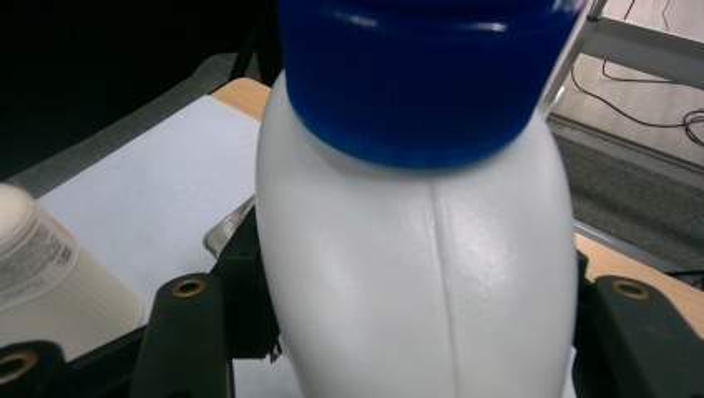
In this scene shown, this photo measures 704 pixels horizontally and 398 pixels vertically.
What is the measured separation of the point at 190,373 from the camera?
0.051 meters

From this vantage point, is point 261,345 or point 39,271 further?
point 39,271

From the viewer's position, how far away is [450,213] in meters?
0.068

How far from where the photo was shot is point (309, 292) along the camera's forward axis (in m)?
0.066

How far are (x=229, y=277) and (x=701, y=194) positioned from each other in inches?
69.43

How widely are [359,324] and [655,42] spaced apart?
5.616 ft

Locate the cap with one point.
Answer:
(424,73)

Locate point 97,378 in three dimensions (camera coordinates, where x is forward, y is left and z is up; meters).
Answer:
(0.064, 0.045, -0.032)

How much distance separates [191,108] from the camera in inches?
21.22

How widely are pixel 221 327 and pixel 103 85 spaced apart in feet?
4.940

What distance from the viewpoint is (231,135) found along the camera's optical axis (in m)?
0.506

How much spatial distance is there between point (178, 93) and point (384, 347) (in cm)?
171.7

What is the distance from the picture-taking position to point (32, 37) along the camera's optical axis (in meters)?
1.026

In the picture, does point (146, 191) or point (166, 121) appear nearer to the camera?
point (146, 191)

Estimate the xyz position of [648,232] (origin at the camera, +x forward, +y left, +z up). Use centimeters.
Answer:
(119.2, -98.9, -11.5)

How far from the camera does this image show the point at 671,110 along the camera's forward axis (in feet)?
5.189

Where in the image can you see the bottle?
(420, 281)

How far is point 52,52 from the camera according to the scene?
1080 millimetres
